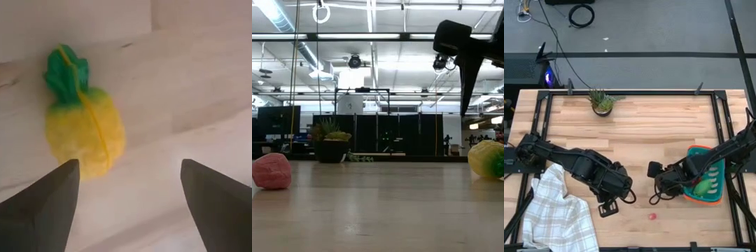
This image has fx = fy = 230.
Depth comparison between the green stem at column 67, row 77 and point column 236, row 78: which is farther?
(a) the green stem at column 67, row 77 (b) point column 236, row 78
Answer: b
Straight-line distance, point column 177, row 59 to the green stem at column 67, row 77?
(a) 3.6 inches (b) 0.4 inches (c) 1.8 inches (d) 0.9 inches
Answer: a
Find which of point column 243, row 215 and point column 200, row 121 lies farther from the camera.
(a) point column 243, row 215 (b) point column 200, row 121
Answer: b
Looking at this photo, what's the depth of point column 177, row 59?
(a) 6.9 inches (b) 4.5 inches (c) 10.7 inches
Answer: a
